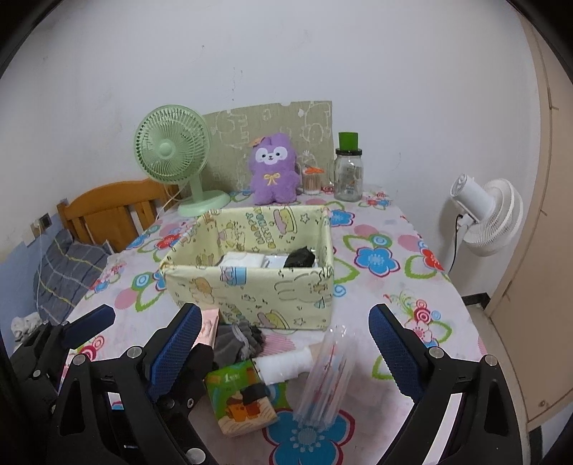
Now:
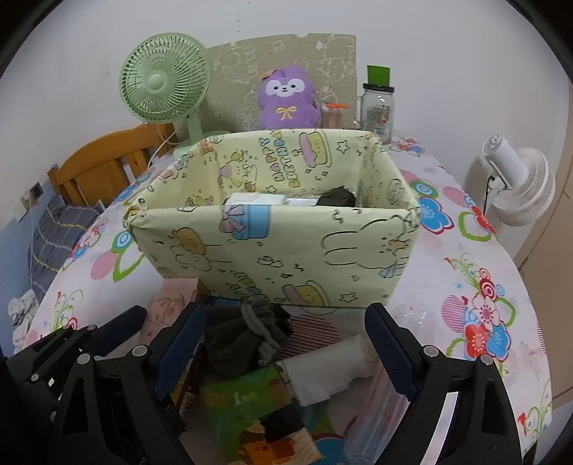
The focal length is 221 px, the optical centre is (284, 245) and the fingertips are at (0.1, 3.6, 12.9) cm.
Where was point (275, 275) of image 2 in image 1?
[252, 307]
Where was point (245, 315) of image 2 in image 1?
[233, 330]
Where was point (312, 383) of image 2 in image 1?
[274, 372]
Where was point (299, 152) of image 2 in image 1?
[274, 223]
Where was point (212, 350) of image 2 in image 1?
[215, 351]
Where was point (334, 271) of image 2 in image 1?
[285, 304]
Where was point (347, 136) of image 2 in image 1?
[307, 210]
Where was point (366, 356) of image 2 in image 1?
[310, 358]
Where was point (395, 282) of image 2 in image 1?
[329, 311]
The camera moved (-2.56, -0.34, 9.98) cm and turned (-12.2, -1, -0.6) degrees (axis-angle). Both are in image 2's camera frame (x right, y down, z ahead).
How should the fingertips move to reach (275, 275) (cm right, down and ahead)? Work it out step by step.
In image 1: (252, 307)
Lens distortion: too large to triangulate
Depth by eye ≈ 14.2 cm
Right of the camera = (x - centre x) * depth / focal length = (275 - 284) * 14.2 / 221 = -0.6 cm
Down from the camera = (y - centre y) * depth / focal length = (275 - 245) * 14.2 / 221 = 1.9 cm
From the fingertips = (right, down, depth) - fingertips = (-0.6, 1.9, 14.2) - (0.1, 3.6, 12.9) = (-0.7, -1.7, 1.3) cm
Is that point where the fingertips would close? no
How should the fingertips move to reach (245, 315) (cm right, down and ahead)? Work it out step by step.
In image 1: (233, 330)
Lens distortion: too large to triangulate
Depth by eye ≈ 13.5 cm
Right of the camera ≈ -2.5 cm
Down from the camera ≈ 4.5 cm
From the fingertips = (right, down, depth) - fingertips = (-2.5, 4.5, 13.5) - (0.1, 3.6, 12.9) = (-2.6, 0.9, 0.6) cm
Is that point where the fingertips would close? maybe
